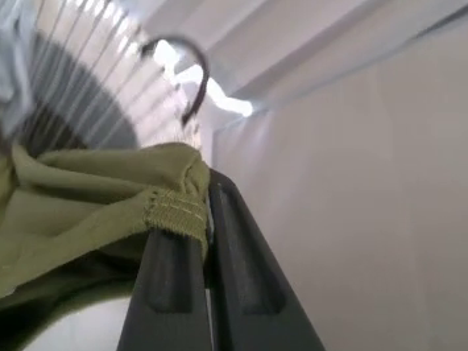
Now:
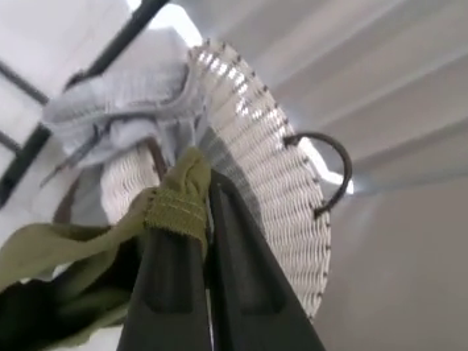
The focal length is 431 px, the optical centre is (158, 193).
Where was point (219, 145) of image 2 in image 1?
[82, 73]
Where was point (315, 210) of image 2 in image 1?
[182, 119]
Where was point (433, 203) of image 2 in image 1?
[317, 111]
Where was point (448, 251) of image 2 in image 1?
[334, 152]
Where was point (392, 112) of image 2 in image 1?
[269, 29]
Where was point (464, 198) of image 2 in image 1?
[343, 100]
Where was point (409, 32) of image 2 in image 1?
out of view
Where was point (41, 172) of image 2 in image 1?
out of view
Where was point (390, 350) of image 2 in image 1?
[294, 254]
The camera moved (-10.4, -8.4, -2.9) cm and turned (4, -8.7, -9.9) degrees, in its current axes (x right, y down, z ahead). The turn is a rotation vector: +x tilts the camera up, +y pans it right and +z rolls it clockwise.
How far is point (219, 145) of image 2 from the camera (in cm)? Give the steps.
Match in image 1: (82, 73)
Lens distortion: small
Without the rotation = (82, 73) rotated by (-4, 8.7, 9.9) degrees = (167, 101)
Parallax in x = 167 - 219 = -52 px
Pixels from centre = 167 - 158 = 9 px
Depth = (focal length · move right - pixels from centre · move ahead) / parallax = (431 · (-10.4) - 9 · (-2.9)) / (-52) = (-4482.4 - (-26.1)) / (-52) = -4456.3 / (-52) = 85.7 cm
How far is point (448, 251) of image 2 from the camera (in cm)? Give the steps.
Match in image 1: (334, 152)
Lens distortion: too large to triangulate
Depth ≈ 107.2 cm
